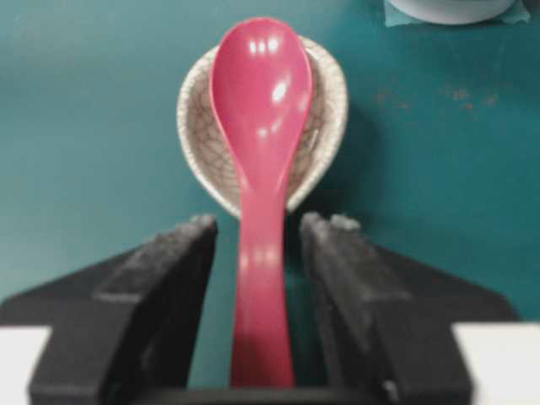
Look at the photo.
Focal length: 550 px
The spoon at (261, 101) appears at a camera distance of 20.5 centimeters.
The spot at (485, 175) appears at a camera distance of 20.4 centimeters.
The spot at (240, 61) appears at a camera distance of 21.0 centimeters.
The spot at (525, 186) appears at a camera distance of 20.0 centimeters.
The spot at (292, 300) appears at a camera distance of 18.3 centimeters.
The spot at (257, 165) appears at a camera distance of 18.9 centimeters.
